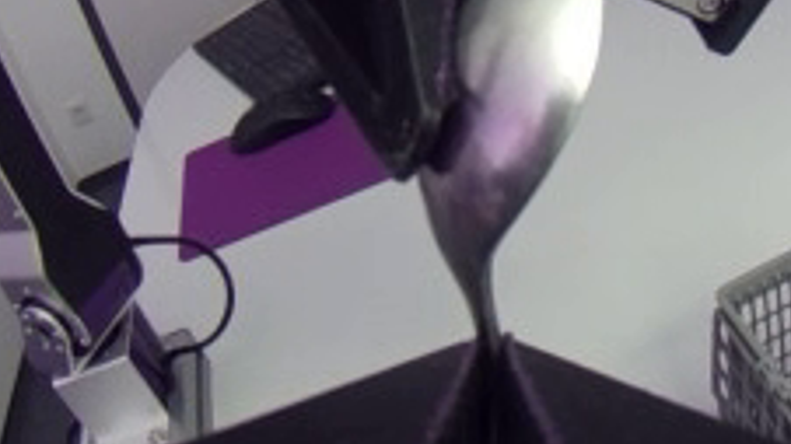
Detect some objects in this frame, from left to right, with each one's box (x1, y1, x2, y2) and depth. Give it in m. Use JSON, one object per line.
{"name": "purple mat", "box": [182, 108, 388, 248], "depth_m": 0.784}
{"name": "black keyboard", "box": [196, 0, 326, 101], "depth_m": 1.142}
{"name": "black computer mouse", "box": [228, 87, 336, 154], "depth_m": 0.857}

